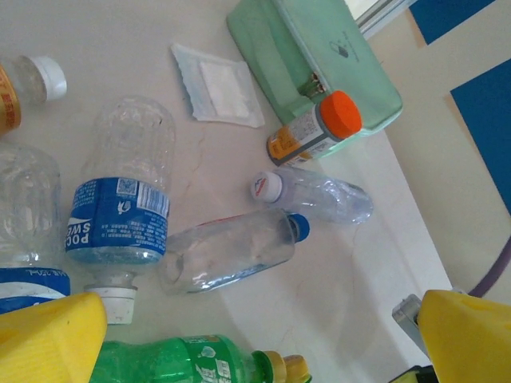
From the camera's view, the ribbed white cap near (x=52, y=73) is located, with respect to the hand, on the left.
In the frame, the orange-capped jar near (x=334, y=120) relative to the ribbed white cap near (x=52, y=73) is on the right.
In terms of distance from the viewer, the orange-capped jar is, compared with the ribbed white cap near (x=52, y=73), farther.
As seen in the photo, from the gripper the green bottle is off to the left.
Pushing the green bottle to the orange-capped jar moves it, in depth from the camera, farther
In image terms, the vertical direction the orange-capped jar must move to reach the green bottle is down.
